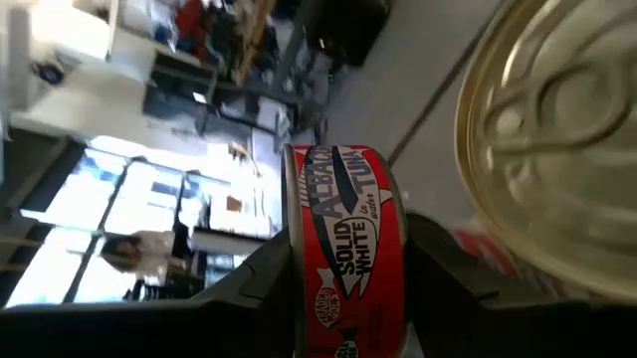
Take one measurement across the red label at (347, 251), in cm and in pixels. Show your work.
Real size ≈ 2.6 cm
Opposite edges: (304, 254), (402, 248)
Size in pixels = √((402 − 304)² + (254 − 248)²) = 98 px
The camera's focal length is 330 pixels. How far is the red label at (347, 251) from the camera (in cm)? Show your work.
Distance from the camera = focal length × real size ÷ size in pixels = 330 × 2.6 ÷ 98 = 8.8 cm
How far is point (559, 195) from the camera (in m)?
0.074
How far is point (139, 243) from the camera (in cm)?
262.8
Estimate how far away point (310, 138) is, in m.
3.284
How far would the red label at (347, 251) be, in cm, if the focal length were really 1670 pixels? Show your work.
Distance from the camera = focal length × real size ÷ size in pixels = 1670 × 2.6 ÷ 98 = 44.3 cm
